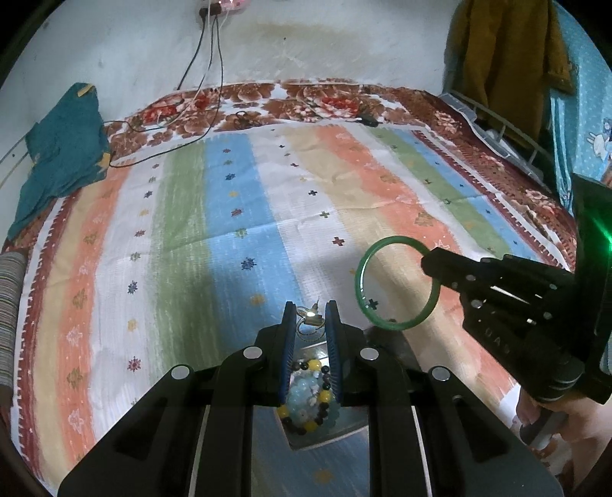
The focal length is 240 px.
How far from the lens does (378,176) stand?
49.7 cm

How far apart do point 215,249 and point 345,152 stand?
40.5cm

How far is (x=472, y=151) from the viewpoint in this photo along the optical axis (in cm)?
74.2

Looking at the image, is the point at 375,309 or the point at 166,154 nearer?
the point at 375,309

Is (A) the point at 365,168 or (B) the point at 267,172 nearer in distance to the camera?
(B) the point at 267,172

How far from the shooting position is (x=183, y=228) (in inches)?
14.05

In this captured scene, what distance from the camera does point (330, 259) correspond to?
34.3 cm

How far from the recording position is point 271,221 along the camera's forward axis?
0.38 metres

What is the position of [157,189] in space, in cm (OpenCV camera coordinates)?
(-32.8, -13.5, 41.4)

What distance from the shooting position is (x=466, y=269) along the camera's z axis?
0.450 ft

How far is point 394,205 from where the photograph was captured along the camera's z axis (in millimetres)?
437

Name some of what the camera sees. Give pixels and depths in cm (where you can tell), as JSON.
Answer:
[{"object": "jewelry box", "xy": [337, 432]}, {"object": "brown garment", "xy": [505, 57]}, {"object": "teal cloth", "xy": [61, 153]}, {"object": "striped bedspread", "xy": [230, 214], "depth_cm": 38.6}]

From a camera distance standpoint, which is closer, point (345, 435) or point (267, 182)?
point (345, 435)

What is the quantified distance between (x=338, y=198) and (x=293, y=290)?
0.680 feet

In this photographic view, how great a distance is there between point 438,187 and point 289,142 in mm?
405

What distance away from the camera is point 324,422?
201 mm

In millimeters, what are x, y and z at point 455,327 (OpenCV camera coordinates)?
(212, 109, 283)

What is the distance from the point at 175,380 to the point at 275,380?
35mm
